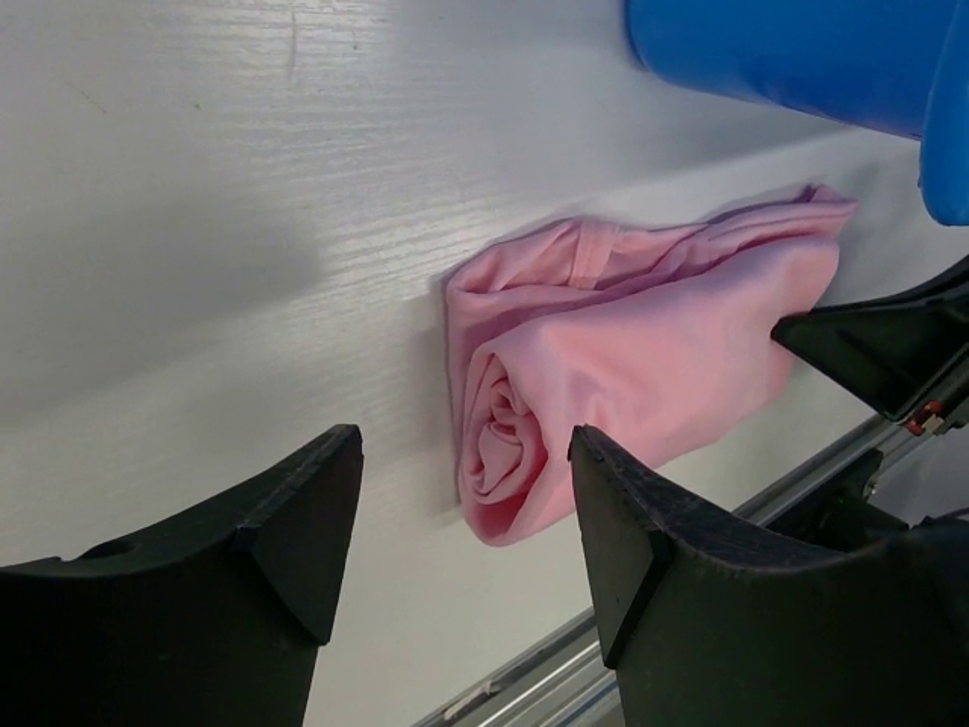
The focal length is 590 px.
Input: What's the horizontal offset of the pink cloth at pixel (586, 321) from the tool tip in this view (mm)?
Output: 42 mm right
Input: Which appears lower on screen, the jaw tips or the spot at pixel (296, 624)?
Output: the spot at pixel (296, 624)
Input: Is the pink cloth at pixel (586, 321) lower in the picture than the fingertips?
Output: no
